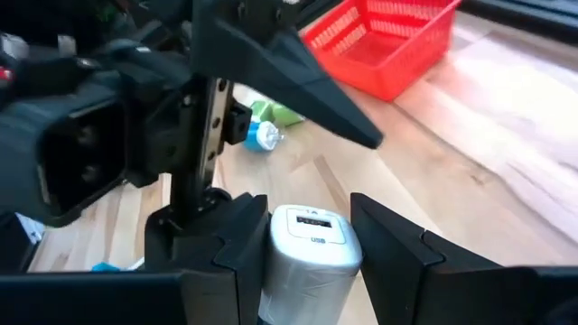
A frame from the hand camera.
Operator: From the camera, how far is the silver charger near (310,248)?
Robot: 3.4 inches
Operator: Camera distance of pixel (333,98)?
Robot: 4.3 inches
Operator: What's the z-distance of pixel (147,254) from the camera?
Robot: 6.7 inches
Operator: Tell me the distance from the viewpoint to pixel (234,55).
Robot: 4.2 inches
Operator: From this vantage point, how far off is pixel (283,309)?
Robot: 3.6 inches
Operator: Can you tell how far pixel (499,15) is from the camera?
Robot: 11.9 inches
